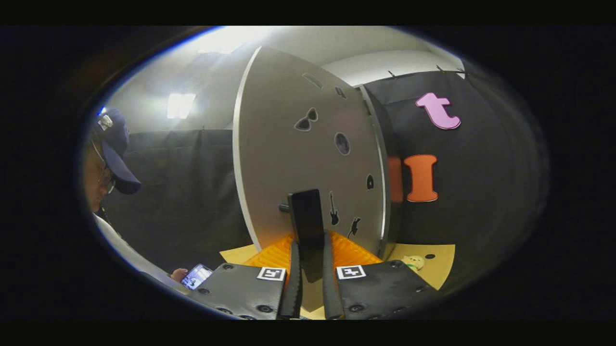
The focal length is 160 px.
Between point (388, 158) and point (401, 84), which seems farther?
point (401, 84)

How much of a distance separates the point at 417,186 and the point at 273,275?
77.0 cm

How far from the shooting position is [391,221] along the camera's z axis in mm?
404

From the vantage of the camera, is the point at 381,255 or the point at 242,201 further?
the point at 381,255

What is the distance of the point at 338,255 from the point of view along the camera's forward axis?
3.82 inches

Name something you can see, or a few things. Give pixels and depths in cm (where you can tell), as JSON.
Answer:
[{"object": "door", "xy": [298, 144]}, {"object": "handle", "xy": [304, 218], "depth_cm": 11.2}, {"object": "table", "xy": [440, 266]}, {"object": "cabinet", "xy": [380, 163]}]

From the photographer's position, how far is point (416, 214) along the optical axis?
2.126 ft

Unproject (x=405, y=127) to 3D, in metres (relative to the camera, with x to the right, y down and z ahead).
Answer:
(0.448, -0.283, 0.619)

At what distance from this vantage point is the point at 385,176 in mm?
395

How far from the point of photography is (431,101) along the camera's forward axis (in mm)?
488

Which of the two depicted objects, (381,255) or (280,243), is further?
(381,255)

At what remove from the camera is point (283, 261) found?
0.09m

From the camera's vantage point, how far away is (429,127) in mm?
543

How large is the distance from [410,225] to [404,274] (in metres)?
0.80

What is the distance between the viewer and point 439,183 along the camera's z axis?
21.80 inches

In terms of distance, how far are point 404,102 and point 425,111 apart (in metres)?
0.11

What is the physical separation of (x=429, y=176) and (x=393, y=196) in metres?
0.35

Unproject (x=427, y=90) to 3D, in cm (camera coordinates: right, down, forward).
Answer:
(56.2, -49.7, 48.6)
